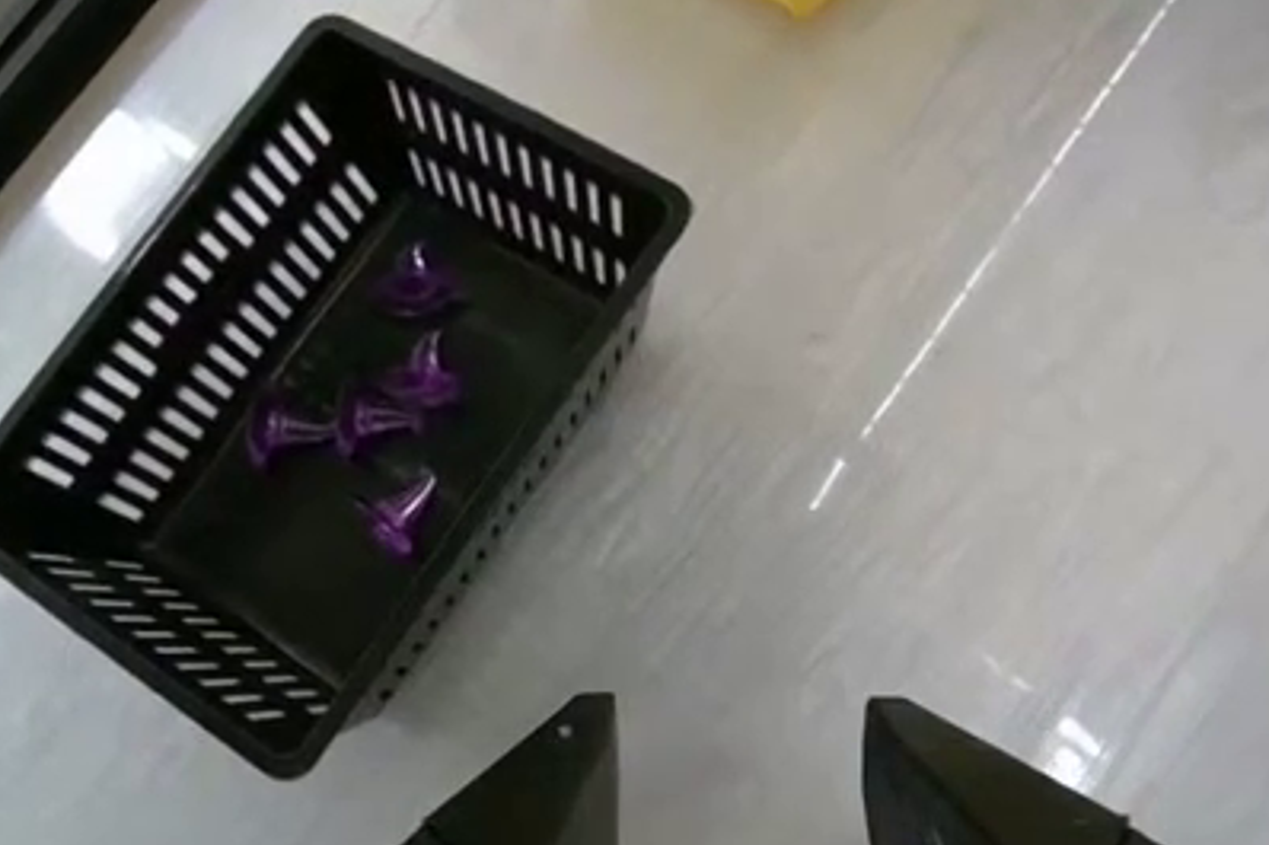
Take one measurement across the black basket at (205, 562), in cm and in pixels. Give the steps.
Physical size ≈ 15.4 cm
Edge pixels: (118, 662), (529, 114)
Apparent size = √((529 − 118)² + (662 − 114)²) = 685 px
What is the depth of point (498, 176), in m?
0.264
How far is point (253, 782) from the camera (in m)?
0.269
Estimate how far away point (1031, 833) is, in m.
0.074
